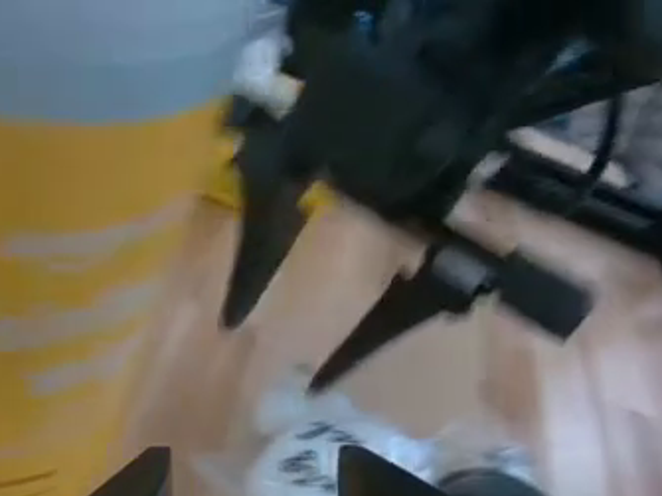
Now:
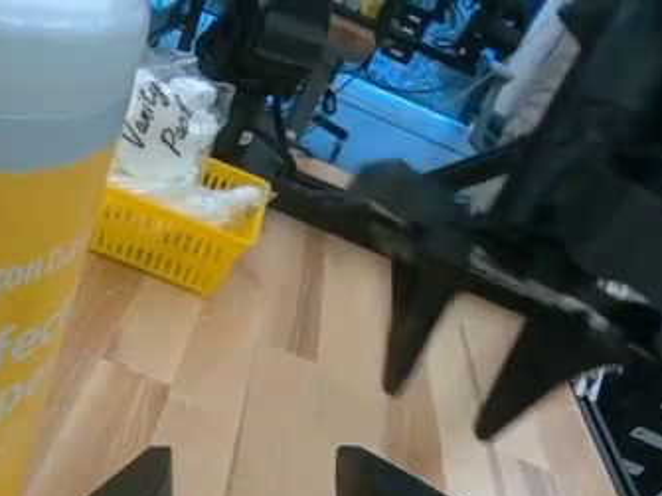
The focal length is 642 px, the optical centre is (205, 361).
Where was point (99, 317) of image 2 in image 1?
[183, 256]
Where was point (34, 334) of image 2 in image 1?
[138, 291]
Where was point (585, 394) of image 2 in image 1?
out of view
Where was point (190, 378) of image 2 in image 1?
[275, 319]
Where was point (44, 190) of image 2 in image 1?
[155, 142]
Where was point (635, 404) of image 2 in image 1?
out of view
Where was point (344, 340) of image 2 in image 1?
hidden
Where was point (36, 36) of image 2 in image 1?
out of view
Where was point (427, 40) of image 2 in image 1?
out of view
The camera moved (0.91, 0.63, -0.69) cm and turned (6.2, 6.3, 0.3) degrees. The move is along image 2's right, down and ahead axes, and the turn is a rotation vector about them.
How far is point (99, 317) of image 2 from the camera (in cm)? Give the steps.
In image 1: (183, 256)
Lens distortion: small
With the camera's turn undone = (183, 256) rotated by (-6.2, -6.3, -0.3) degrees = (112, 326)
Parallax in x = 112 − 99 = 13 px
Pixels from centre = 112 − 205 = -93 px
Depth = (focal length × move right − pixels from centre × move ahead) ÷ parallax = (642 × 0.91 − (-93) × (-0.69)) ÷ 13 = (584.22 − 64.17) ÷ 13 = 520.05 ÷ 13 = 40.0 cm
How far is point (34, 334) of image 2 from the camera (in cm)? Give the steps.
In image 1: (138, 291)
Lens distortion: small
With the camera's turn undone = (138, 291) rotated by (-6.2, -6.3, -0.3) degrees = (66, 361)
Parallax in x = 66 − 34 = 32 px
Pixels from centre = 66 − 205 = -139 px
Depth = (focal length × move right − pixels from centre × move ahead) ÷ parallax = (642 × 0.91 − (-139) × (-0.69)) ÷ 32 = (584.22 − 95.91) ÷ 32 = 488.31 ÷ 32 = 15.3 cm
